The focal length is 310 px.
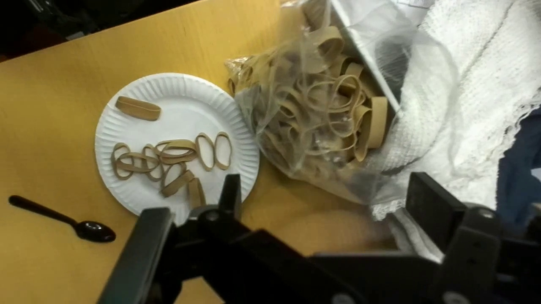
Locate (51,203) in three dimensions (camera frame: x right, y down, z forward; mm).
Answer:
(-326, 77, 462)

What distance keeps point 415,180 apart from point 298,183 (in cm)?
31.9

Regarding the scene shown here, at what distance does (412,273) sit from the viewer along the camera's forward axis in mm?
89

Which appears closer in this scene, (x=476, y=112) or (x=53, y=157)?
(x=476, y=112)

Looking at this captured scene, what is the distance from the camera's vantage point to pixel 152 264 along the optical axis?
0.292ft

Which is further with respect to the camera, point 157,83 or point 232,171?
point 232,171

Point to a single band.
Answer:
(137, 108)

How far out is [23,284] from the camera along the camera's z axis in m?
0.50

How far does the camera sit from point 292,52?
0.28 metres

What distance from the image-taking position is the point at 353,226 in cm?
49.8

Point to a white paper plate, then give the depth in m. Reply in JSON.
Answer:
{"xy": [169, 86], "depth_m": 0.411}

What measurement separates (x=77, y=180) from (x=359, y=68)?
0.42 meters

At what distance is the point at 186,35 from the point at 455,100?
0.32 m

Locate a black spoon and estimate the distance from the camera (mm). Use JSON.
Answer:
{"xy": [95, 232], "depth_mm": 467}

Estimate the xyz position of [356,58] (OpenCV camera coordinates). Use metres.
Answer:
(0.077, -0.084, 0.276)

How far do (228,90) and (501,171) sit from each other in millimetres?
350

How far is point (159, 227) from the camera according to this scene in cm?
10.5

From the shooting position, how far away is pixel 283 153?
1.039 ft

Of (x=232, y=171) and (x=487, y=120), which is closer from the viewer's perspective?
(x=487, y=120)

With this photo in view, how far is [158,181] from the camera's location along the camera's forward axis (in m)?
0.45
